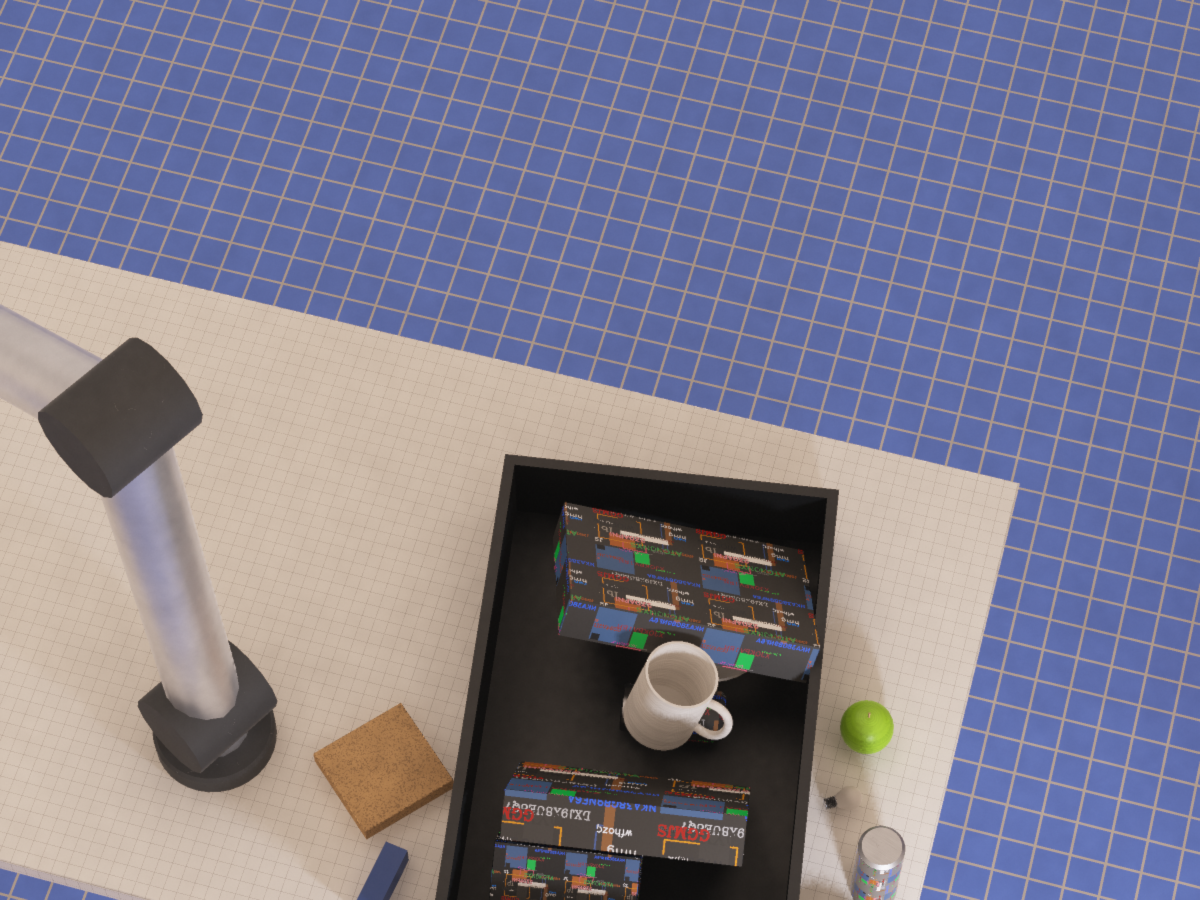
camera depth of the box at (626, 813): 349 cm.
pixel (33, 224) distance to camera: 483 cm.
depth to pixel (173, 378): 308 cm.
the can at (877, 864) / the box at (626, 813) distance: 29 cm.
range pixel (58, 428) to the bulb at (844, 799): 109 cm.
the bulb at (844, 799) depth (from camera): 368 cm.
the can at (877, 864) depth estimate: 352 cm.
